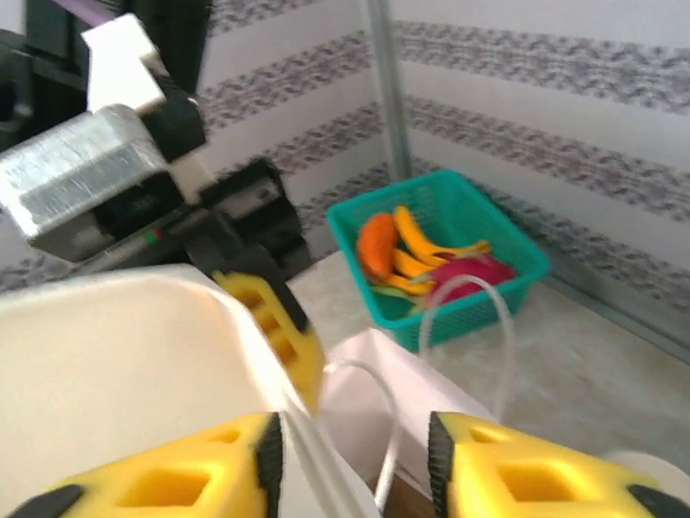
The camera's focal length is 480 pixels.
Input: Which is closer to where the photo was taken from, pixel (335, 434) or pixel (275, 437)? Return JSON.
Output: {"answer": "pixel (275, 437)"}
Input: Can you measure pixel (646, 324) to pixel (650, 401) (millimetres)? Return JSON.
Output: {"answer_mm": 137}
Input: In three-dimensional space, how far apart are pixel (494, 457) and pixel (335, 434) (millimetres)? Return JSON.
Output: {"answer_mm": 378}
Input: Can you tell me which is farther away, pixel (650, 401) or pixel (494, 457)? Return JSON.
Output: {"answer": "pixel (650, 401)"}
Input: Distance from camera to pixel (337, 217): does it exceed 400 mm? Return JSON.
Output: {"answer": true}
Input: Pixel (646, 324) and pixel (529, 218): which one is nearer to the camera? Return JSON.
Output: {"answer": "pixel (646, 324)"}
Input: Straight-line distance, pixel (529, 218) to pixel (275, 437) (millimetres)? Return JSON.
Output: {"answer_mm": 780}
